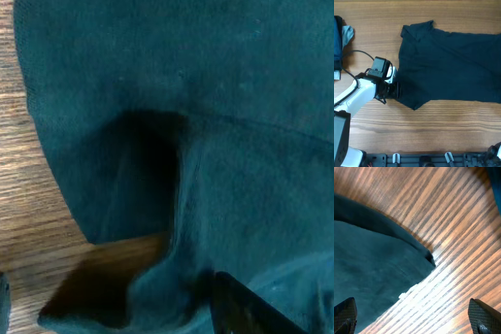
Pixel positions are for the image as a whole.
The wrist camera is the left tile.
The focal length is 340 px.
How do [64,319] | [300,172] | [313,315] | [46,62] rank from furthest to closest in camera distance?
[313,315], [300,172], [64,319], [46,62]

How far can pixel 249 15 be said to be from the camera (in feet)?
0.33

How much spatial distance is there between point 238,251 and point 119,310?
0.151ft

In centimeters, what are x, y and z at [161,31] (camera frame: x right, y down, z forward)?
(-0.2, -3.6, 8.9)

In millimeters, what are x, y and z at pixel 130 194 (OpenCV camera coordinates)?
(-11, 8, 99)

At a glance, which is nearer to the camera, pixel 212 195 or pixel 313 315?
pixel 212 195

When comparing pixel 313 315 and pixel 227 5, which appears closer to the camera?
pixel 227 5

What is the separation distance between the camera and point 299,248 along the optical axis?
13.2 centimetres

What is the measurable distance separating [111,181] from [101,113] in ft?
0.06

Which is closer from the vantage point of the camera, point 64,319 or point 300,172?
point 64,319

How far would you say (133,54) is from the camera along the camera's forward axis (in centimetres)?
8.8

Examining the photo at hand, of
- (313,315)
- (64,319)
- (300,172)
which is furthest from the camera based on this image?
(313,315)

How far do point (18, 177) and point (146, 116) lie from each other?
0.04 metres

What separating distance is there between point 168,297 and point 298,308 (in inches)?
2.71

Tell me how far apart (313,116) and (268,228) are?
0.135 feet

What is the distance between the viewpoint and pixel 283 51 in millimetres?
109

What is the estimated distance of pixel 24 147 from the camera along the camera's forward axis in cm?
8.3

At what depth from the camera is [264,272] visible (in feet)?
0.43

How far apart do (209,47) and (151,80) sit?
19 mm

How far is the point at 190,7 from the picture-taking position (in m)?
0.09

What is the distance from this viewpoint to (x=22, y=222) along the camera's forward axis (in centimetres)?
8.8

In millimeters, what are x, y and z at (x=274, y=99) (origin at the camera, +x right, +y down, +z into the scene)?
(33, -21, 113)

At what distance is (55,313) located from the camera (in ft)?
0.33
